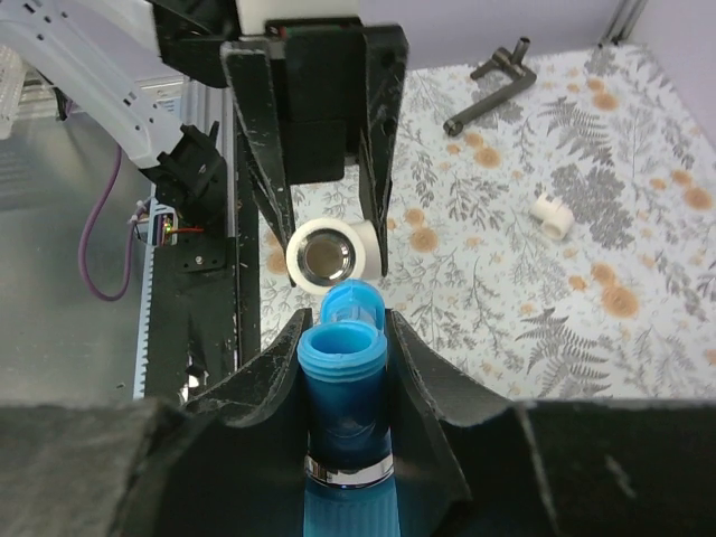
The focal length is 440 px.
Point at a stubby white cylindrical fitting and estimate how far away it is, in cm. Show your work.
Position in the image: (548, 209)
Edges: (535, 200), (568, 232)
Size in pixels = √((568 - 535)² + (232 - 200)²) = 46 px
Real size ≈ 6.1 cm
Distance from the camera = focal length × real size / size in pixels = 440 × 6.1 / 46 = 58.3 cm
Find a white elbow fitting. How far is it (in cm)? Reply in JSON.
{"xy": [329, 251], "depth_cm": 21.0}
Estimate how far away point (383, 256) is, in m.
0.24
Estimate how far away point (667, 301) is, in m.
0.56
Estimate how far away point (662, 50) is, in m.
0.75
